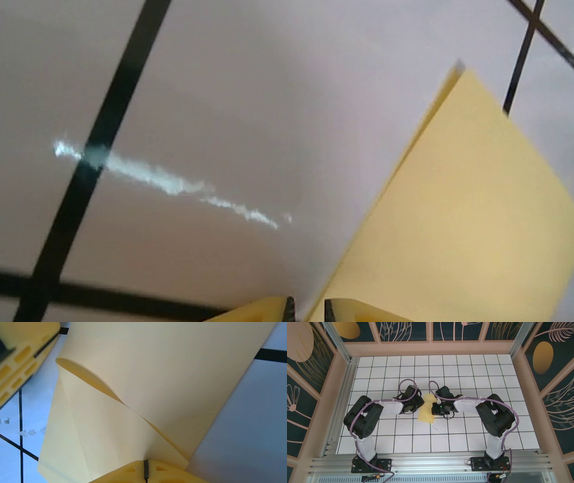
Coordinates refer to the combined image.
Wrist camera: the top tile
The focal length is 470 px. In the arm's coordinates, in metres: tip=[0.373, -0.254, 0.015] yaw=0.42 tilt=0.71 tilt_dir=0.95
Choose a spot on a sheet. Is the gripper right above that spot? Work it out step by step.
Sheet: at (470, 230)
Going straight down, the gripper lands at: (292, 307)
Gap right in the picture: about 0.061 m
Gap up in the picture: about 0.006 m
Picture right, in the arm's axes = (cos(yaw), sin(yaw)) = (cos(0.42), sin(0.42)) = (0.913, 0.408)
Picture up, in the arm's axes = (-sin(yaw), cos(yaw)) = (-0.408, 0.913)
Move = gap right * picture right + gap up * picture up = 0.061 * (0.913, 0.408) + 0.006 * (-0.408, 0.913) = (0.053, 0.030) m
Target = tip + move = (0.373, -0.254) + (0.053, 0.030) = (0.426, -0.224) m
Distance to move = sqrt(0.053^2 + 0.030^2) = 0.061 m
Lined up (within 0.02 m)? 0.061 >= 0.02, so no
